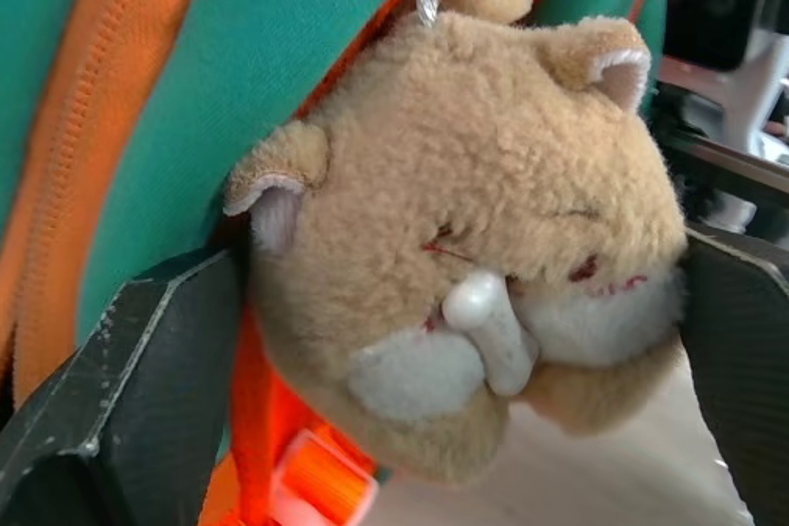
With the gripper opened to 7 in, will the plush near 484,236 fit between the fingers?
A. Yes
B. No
A.
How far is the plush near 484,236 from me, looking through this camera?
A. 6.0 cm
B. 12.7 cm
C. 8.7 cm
C.
